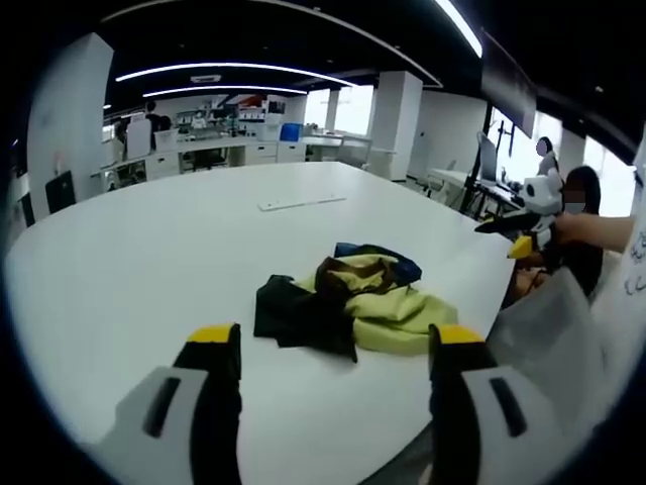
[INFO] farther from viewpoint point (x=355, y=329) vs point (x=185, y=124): point (x=185, y=124)
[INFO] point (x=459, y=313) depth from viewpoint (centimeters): 30.8
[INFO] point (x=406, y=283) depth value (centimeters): 33.5
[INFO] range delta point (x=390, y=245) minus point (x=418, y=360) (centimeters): 25.6
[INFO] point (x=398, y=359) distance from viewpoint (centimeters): 23.3
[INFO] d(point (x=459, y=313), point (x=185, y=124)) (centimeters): 667.4
